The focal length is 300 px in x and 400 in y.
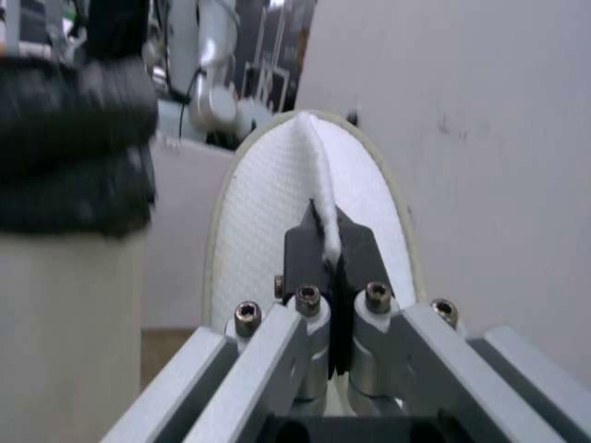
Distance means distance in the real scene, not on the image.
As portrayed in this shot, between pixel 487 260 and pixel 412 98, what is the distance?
23.47 inches

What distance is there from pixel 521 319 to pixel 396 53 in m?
0.975

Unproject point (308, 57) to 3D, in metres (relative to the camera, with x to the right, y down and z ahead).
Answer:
(0.095, -0.845, 2.079)

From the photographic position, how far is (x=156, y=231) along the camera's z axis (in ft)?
2.495

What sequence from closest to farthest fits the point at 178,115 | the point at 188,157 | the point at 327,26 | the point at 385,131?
the point at 188,157 → the point at 178,115 → the point at 385,131 → the point at 327,26

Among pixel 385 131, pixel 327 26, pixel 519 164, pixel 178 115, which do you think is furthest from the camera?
pixel 327 26

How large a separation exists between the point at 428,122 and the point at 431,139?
0.190 feet

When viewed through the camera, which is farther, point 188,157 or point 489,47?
point 489,47

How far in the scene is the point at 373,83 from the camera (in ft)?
4.912

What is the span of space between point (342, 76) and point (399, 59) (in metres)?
0.439

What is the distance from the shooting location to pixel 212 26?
1.009 meters

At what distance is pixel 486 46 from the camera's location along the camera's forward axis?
100.5cm

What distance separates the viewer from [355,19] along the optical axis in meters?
1.696

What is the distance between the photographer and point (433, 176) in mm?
1126

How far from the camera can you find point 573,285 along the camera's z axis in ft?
2.403

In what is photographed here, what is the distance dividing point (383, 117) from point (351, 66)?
39.5 centimetres

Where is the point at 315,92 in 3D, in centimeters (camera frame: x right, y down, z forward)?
(14.1, -63.9, 200.7)

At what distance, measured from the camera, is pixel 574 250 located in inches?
29.06

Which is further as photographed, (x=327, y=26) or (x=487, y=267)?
(x=327, y=26)

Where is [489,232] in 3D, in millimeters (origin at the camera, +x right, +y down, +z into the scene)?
(604, 29, 922)

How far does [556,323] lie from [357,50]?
51.37 inches

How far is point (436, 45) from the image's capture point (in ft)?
3.901

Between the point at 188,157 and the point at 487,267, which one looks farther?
the point at 487,267
